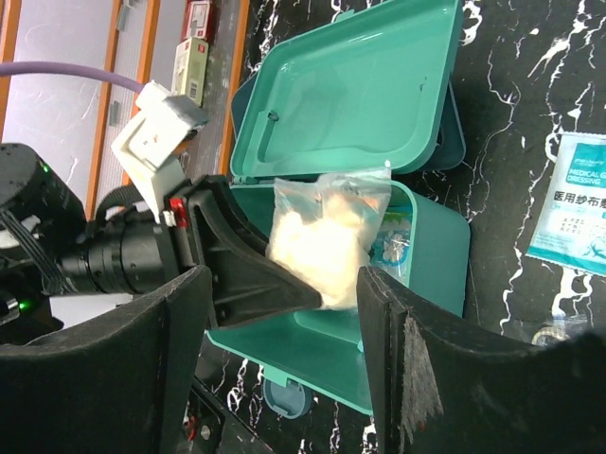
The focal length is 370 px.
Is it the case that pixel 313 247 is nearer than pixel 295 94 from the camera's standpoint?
Yes

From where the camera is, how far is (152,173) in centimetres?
22.7

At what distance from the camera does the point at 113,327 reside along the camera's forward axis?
0.081 metres

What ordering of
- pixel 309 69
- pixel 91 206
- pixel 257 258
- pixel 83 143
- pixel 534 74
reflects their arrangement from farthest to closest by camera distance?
1. pixel 83 143
2. pixel 91 206
3. pixel 309 69
4. pixel 534 74
5. pixel 257 258

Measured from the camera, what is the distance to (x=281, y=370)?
299mm

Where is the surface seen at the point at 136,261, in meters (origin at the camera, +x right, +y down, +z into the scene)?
(-0.113, 0.021, 0.251)

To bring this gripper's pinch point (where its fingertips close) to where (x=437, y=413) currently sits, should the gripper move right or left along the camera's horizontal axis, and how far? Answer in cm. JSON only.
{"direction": "right", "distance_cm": 3.3}

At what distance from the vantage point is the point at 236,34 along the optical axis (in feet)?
1.917

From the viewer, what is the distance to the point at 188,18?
65.2 centimetres

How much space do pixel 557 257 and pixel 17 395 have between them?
332 mm

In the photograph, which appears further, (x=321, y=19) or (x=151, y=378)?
(x=321, y=19)

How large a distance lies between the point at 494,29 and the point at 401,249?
0.217 metres

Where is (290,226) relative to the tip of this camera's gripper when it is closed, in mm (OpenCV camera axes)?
(-2, -20, 118)

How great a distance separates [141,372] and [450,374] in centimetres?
6.3

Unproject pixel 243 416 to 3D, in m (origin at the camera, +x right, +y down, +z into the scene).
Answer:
(-0.082, 0.254, 0.505)

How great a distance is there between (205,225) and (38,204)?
0.310ft

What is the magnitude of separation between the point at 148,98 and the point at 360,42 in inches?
8.60

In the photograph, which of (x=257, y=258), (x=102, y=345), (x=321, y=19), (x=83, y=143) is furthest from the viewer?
(x=83, y=143)

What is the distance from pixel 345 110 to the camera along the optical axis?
337 millimetres

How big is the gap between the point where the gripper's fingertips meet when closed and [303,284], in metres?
0.121

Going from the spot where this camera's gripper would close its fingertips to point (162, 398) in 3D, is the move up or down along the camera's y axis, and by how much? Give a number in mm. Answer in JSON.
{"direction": "down", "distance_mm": 26}

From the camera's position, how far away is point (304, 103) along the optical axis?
0.379 meters

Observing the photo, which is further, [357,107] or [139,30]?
[139,30]

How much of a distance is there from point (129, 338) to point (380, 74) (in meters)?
0.308

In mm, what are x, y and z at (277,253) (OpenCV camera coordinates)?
(-19, 16, 271)

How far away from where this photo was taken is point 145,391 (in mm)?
83

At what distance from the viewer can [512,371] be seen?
0.047m
